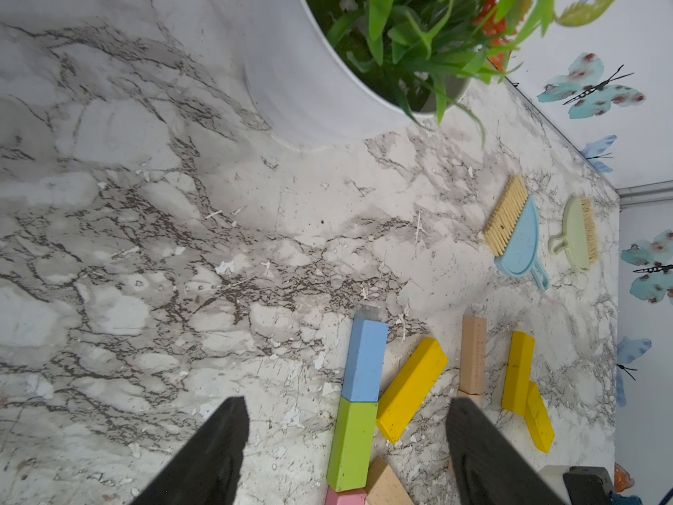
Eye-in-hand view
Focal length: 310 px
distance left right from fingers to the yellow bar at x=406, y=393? Just about 2.2 in right.
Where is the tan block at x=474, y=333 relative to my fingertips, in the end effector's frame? In the end effector's frame, the offset from the fingertips to the tan block at x=474, y=333 is 5.6 in right, 6.2 in down and 7.8 in forward.
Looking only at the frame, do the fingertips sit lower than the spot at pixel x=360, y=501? No.
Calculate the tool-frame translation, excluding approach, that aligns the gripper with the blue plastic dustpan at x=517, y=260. To line the gripper up with the blue plastic dustpan at x=517, y=260 in its own frame, it should move 9.1 in right and 5.1 in down.
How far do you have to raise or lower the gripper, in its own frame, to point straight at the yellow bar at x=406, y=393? The up/down offset of the yellow bar at x=406, y=393 from the tool axis, in the gripper frame, is 6.2 in down.
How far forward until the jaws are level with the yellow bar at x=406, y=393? Approximately 5.0 in.
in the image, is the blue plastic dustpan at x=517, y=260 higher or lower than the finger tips In the image, the blue plastic dustpan at x=517, y=260 appears higher than the finger tips.
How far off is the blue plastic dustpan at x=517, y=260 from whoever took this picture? The camera is 16.4 in from the blue plastic dustpan at x=517, y=260.
